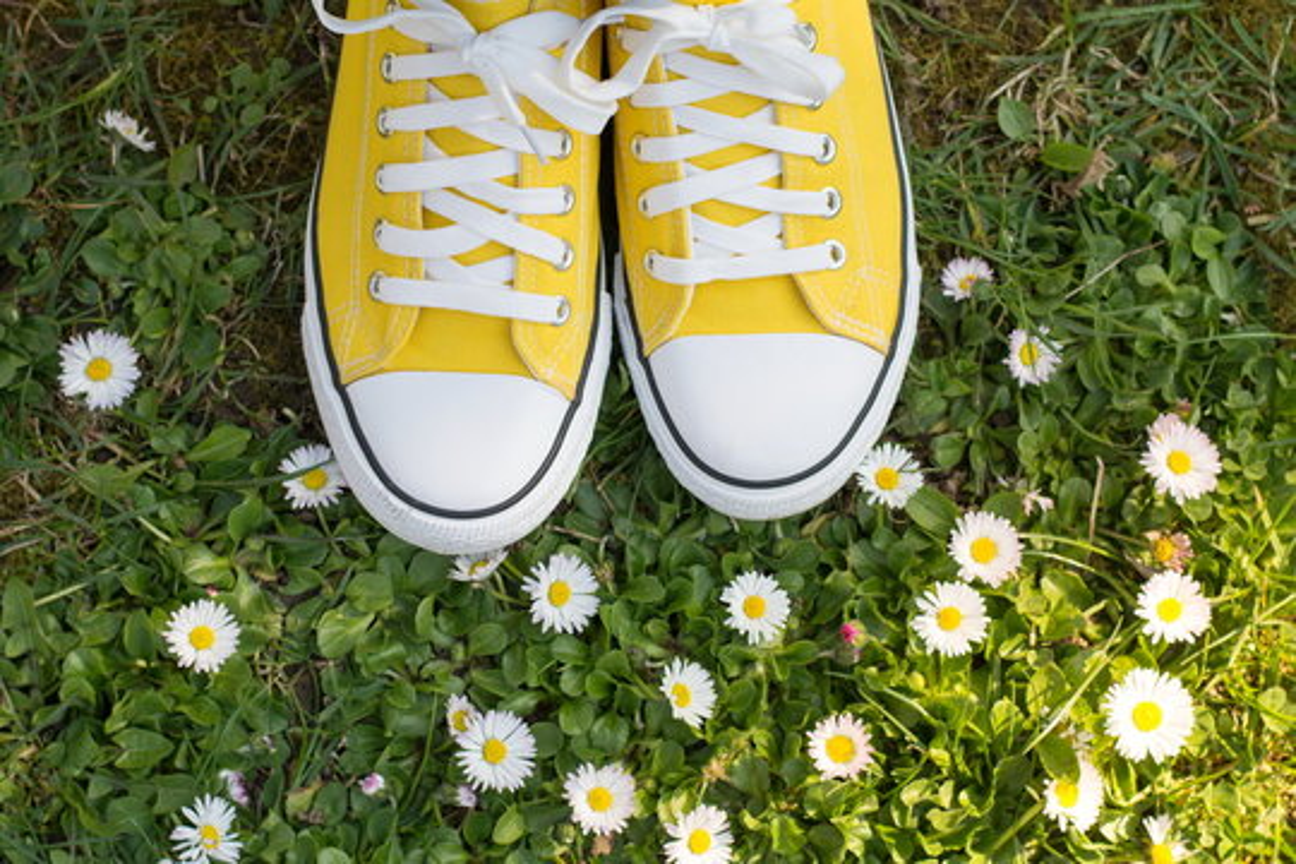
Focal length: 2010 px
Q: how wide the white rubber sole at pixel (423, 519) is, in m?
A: I'd say 0.085 m.
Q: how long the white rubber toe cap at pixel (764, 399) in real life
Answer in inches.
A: I make the white rubber toe cap at pixel (764, 399) about 2.7 in.
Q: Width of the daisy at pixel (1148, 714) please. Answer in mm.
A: That'd be about 29 mm.
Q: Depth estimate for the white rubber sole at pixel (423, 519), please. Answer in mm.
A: Close to 646 mm.
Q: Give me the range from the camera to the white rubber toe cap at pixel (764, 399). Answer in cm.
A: 64.2 cm from the camera.
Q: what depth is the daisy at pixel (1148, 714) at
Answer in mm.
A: It's roughly 673 mm from the lens.
